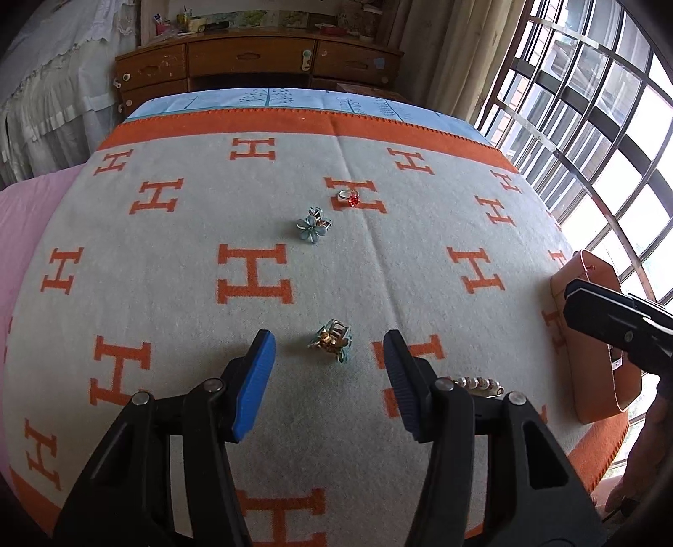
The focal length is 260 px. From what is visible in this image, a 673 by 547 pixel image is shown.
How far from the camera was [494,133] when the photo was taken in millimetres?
722

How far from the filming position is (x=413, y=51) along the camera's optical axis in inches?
28.93

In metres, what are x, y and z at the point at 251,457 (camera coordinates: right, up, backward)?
(-0.039, -0.096, -0.097)

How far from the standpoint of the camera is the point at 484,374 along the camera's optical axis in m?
0.140

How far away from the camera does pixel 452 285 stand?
0.586ft

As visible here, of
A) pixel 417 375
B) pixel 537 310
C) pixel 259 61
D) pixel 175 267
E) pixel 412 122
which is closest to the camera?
pixel 417 375

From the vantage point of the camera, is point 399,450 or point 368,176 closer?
point 399,450

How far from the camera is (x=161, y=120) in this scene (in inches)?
10.48

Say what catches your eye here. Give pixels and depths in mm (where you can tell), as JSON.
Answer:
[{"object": "pink tray", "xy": [591, 372]}, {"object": "pearl pin", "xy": [480, 385], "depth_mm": 131}, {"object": "red-stone ring", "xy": [350, 197]}, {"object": "orange-and-grey blanket", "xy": [168, 295], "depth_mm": 138}]

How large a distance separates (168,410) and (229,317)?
77 mm

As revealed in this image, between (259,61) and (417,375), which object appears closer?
(417,375)

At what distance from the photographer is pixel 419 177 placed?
0.843ft

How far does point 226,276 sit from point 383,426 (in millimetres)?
128

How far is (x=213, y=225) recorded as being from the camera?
17.4cm

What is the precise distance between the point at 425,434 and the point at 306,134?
296 mm

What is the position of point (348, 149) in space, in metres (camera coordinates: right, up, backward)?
(0.020, 0.126, -0.263)

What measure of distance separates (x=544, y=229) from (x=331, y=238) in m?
0.310

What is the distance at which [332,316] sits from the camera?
15.0 centimetres
